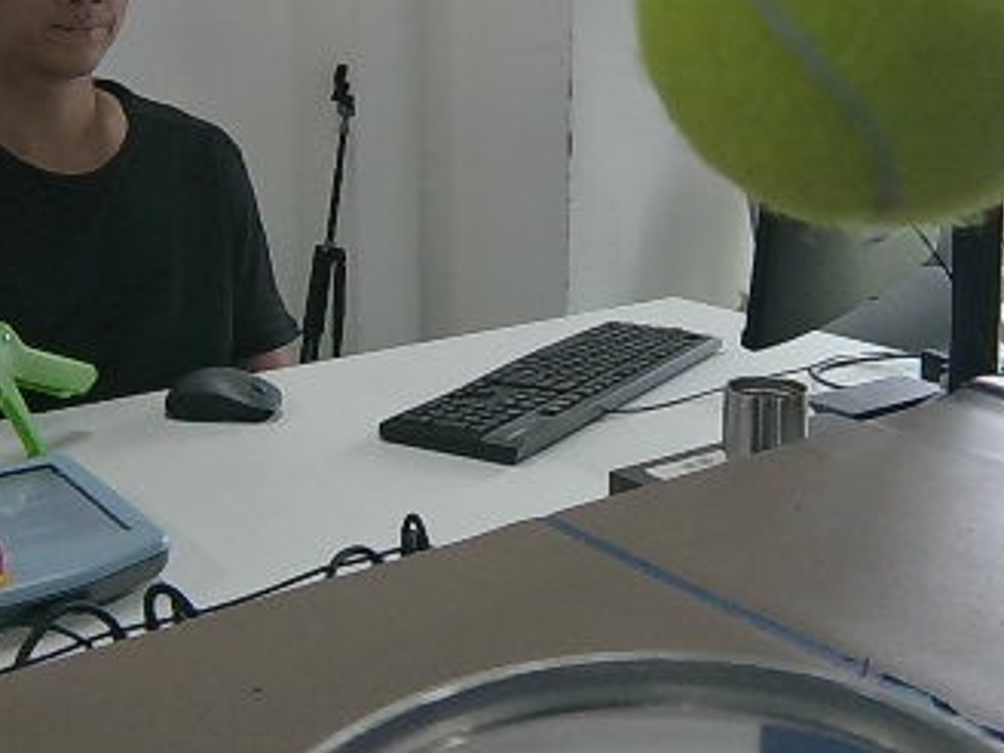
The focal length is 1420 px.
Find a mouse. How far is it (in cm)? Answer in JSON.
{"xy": [224, 396], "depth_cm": 129.2}
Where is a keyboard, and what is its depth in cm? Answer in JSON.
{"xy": [549, 390], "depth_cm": 133.8}
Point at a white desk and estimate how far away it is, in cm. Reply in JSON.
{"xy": [475, 485], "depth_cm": 113.2}
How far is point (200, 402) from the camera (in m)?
1.29
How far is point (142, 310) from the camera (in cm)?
142.2
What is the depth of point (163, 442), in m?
1.23
